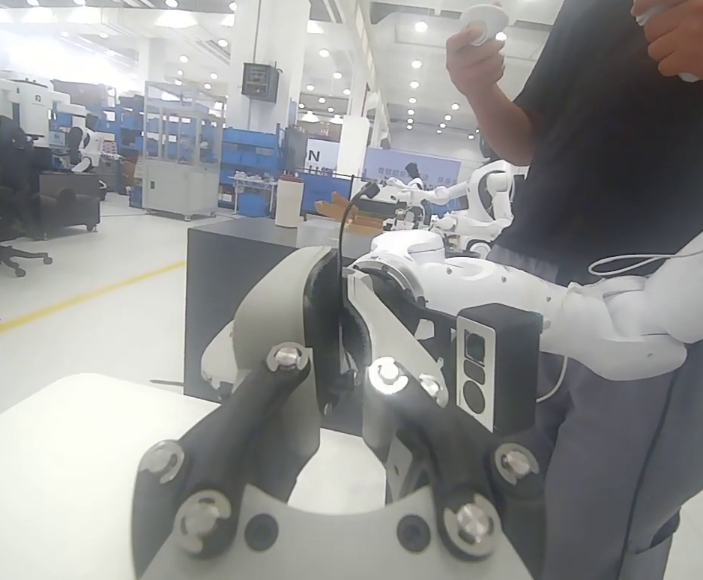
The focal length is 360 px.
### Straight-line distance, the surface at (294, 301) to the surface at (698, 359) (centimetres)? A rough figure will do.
About 57 cm.

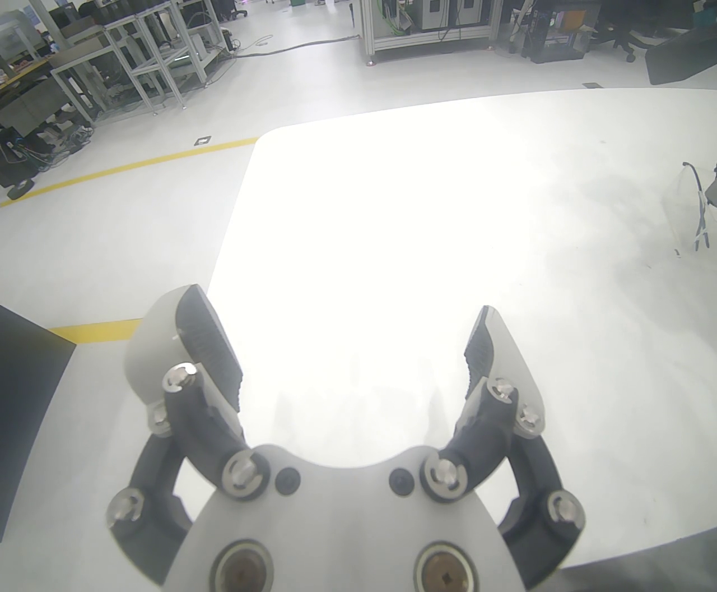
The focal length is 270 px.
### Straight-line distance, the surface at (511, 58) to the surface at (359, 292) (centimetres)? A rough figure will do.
About 319 cm.

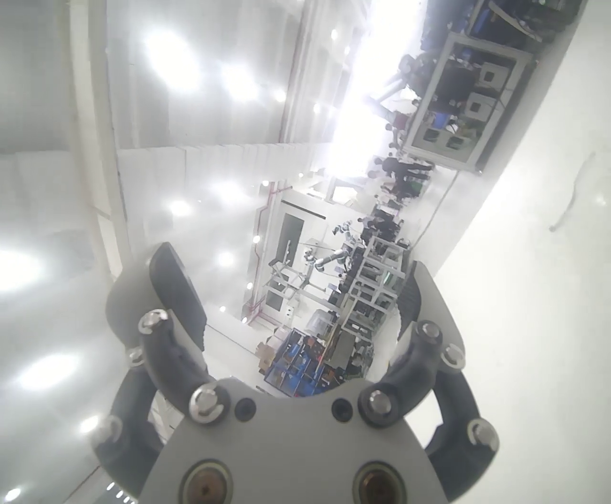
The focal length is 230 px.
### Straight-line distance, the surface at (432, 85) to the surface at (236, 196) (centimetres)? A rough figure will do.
About 397 cm.

